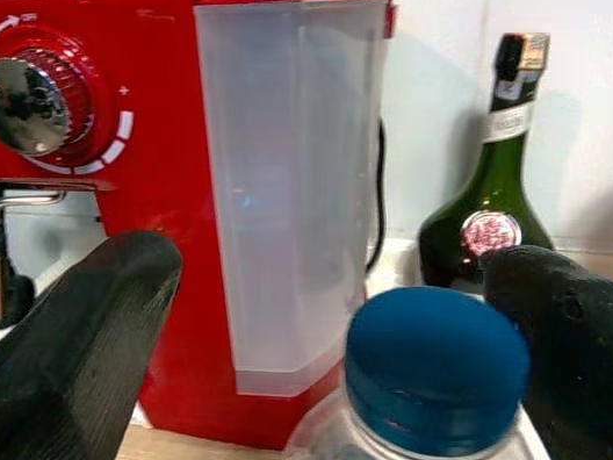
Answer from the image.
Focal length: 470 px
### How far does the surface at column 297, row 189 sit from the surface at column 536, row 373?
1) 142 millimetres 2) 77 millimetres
1) 142 millimetres

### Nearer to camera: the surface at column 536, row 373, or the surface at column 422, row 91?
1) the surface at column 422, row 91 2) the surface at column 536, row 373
2) the surface at column 536, row 373

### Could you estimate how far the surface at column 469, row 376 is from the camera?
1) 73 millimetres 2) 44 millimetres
1) 73 millimetres

